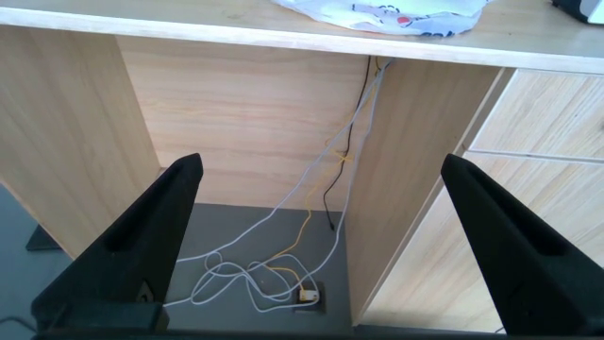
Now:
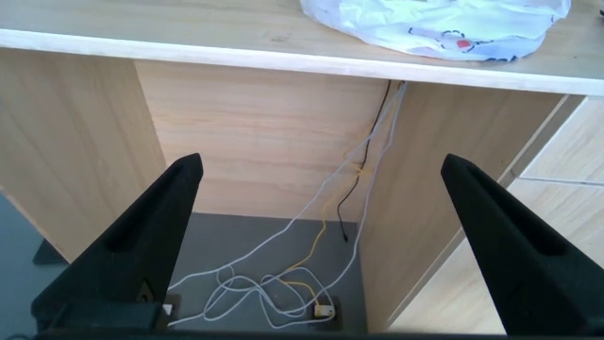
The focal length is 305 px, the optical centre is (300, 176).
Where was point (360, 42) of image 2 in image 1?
[310, 20]
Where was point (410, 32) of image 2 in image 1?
[353, 9]
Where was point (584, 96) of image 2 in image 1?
[515, 69]
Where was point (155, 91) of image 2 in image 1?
[141, 79]
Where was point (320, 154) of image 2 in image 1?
[303, 142]
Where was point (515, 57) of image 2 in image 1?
[451, 32]
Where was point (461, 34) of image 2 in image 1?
[396, 9]
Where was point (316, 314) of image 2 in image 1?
[301, 298]
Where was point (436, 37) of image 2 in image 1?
[376, 13]
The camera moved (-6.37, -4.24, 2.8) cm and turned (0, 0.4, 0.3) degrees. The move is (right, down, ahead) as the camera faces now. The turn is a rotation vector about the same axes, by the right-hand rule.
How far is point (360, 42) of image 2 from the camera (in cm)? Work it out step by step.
Same point in image 1: (310, 20)
Lens distortion: small
Corrected for the turn = (310, 20) rotated by (0, -0.4, -0.3) degrees = (307, 20)
Disparity in x = 307 - 360 = -53 px
Pixels from centre = 307 - 300 = 7 px
Depth = (focal length * move right - pixels from centre * move ahead) / disparity = (305 * (-6.37) - 7 * 2.8) / (-53) = (-1942.85 - 19.6) / (-53) = -1962.45 / (-53) = 37.0 cm
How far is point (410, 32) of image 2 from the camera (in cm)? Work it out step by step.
Same point in image 1: (353, 9)
Lens distortion: small
Corrected for the turn = (353, 9) rotated by (0, -0.4, -0.3) degrees = (350, 9)
Disparity in x = 350 - 410 = -60 px
Pixels from centre = 350 - 300 = 50 px
Depth = (focal length * move right - pixels from centre * move ahead) / disparity = (305 * (-6.37) - 50 * 2.8) / (-60) = (-1942.85 - 140) / (-60) = -2082.85 / (-60) = 34.7 cm
